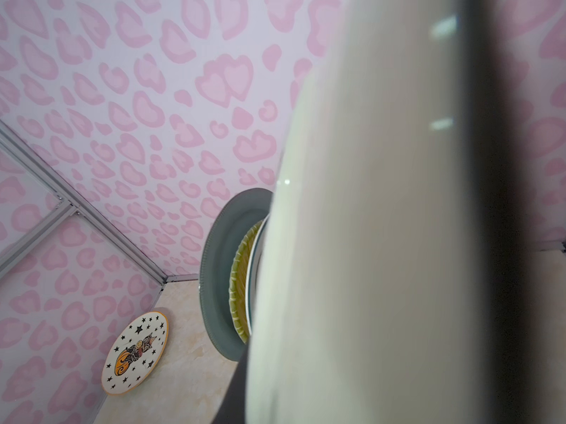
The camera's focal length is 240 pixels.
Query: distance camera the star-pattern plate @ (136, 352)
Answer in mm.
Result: Looks like 711 millimetres.
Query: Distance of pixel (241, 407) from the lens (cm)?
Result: 6.0 centimetres, roughly.
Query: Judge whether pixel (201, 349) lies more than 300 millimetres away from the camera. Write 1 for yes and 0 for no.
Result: 1
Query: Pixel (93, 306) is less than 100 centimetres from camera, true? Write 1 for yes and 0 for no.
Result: 1
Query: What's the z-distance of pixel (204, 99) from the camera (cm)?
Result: It's about 47.2 centimetres away.
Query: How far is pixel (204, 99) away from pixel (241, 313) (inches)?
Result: roughly 15.3 inches
